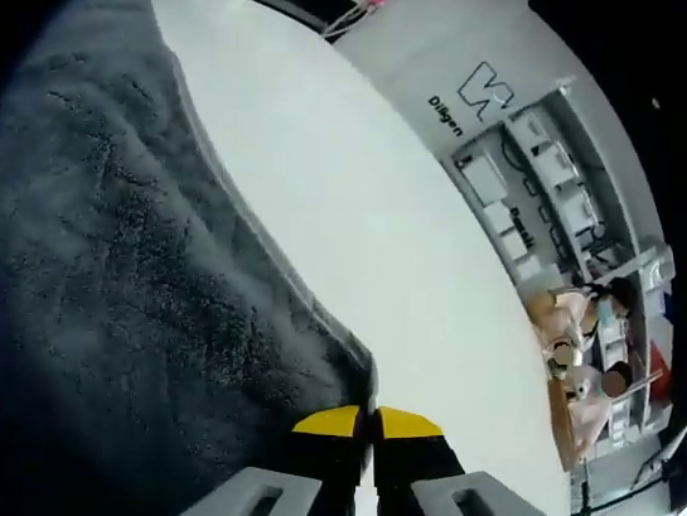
From the lens, the surface at 417,126 is about 231.5 cm away.
In this photo, of the surface at 319,199 and the surface at 445,182, the more distant one is the surface at 445,182.
The surface at 542,97 has a depth from the camera of 162.2 cm.
The surface at 445,105 lies at roughly 211.7 cm from the camera.
Measured from the camera, the surface at 402,249 is 24.5 cm away.
A string stretched from the surface at 364,91 to the surface at 445,182 would measure 32.7 cm.
The camera sees the surface at 364,91 at a depth of 59.1 cm.
